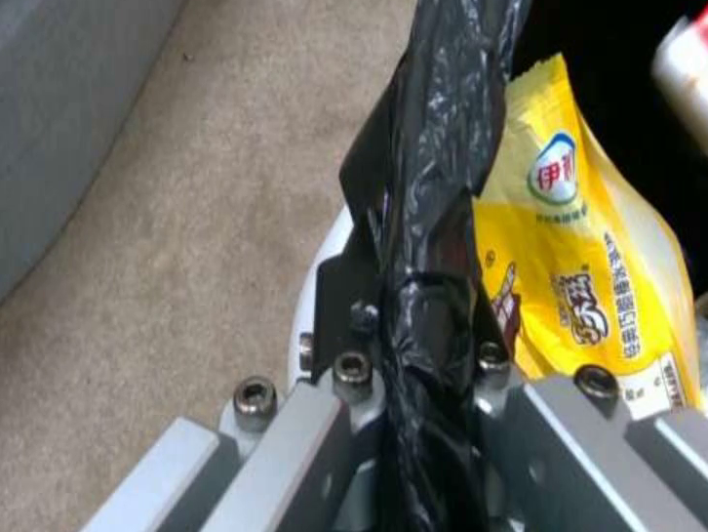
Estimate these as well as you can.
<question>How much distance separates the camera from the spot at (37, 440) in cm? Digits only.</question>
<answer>38.8</answer>
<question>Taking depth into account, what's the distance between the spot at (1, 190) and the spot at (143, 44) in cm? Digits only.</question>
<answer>20.8</answer>
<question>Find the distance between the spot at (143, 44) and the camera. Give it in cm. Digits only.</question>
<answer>50.4</answer>
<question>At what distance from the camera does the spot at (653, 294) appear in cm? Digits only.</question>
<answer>14.8</answer>
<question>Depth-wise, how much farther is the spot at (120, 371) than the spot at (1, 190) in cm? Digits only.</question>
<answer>6.4</answer>
